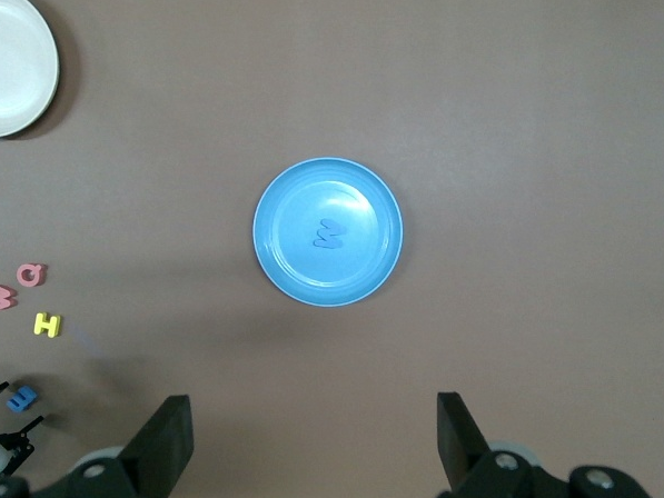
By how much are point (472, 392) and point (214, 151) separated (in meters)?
0.494

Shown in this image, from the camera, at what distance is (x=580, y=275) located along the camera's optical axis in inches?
22.94

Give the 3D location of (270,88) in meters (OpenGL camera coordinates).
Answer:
(-0.082, 0.216, -0.576)

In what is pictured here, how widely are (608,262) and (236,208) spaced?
51.9cm

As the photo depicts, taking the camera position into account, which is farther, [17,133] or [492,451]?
[17,133]

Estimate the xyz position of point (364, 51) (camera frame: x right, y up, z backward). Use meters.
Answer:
(0.043, 0.262, -0.566)

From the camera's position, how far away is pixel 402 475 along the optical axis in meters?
0.625

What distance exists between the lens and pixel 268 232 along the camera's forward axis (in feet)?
1.908

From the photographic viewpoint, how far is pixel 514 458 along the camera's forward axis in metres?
0.104

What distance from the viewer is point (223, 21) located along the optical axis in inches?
22.40

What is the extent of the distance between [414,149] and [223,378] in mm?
419

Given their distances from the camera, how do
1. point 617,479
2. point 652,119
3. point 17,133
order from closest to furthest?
1. point 617,479
2. point 652,119
3. point 17,133

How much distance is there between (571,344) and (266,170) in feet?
1.604

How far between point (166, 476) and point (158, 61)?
0.581m

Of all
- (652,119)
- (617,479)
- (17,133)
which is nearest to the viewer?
(617,479)

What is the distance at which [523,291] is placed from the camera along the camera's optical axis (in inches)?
23.19

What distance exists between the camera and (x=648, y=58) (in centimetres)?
54.8

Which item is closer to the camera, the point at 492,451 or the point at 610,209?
the point at 492,451

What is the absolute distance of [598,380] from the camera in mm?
597

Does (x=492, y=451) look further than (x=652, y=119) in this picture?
No

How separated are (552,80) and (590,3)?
4.23 inches

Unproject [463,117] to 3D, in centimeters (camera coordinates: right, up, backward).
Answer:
(17.6, 17.7, -56.9)

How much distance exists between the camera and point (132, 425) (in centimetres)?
63.5
